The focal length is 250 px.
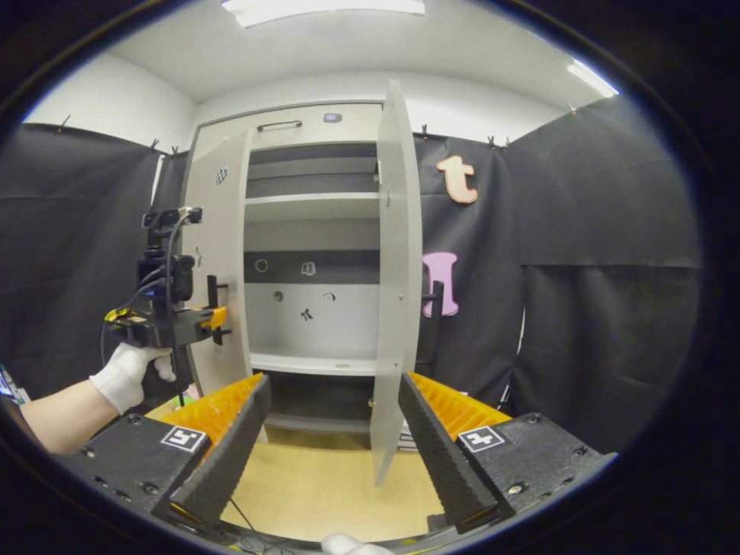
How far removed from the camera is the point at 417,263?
26.6cm

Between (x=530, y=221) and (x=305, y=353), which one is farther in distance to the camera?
(x=530, y=221)

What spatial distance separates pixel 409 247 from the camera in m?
0.265

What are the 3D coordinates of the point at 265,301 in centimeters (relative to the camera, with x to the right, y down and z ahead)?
(-37.0, 9.8, 81.9)

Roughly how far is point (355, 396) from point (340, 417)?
0.124 m

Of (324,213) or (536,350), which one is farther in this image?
(536,350)

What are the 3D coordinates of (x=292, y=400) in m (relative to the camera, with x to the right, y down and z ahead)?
(-0.250, 0.480, 0.719)

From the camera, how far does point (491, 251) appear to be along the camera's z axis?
1060mm

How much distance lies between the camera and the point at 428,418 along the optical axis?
9.5cm

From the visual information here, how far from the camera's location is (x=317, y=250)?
2.677ft

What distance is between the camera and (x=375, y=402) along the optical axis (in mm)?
537

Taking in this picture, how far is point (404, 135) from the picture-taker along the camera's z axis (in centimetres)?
25.2

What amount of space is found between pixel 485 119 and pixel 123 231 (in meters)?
2.014

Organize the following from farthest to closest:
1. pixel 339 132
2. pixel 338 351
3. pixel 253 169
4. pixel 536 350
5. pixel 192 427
pixel 536 350 → pixel 338 351 → pixel 253 169 → pixel 339 132 → pixel 192 427

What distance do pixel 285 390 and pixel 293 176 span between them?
86.5 centimetres

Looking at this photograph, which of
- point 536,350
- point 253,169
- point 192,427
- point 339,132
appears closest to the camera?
point 192,427

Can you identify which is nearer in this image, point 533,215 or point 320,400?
point 320,400

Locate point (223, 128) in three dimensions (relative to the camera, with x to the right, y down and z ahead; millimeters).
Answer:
(-374, -474, 470)

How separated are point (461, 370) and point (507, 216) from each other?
87.8 cm

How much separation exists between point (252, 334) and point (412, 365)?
729 millimetres

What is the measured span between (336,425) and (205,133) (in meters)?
1.049

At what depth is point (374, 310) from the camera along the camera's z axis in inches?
33.21

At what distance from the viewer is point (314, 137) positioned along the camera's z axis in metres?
0.486
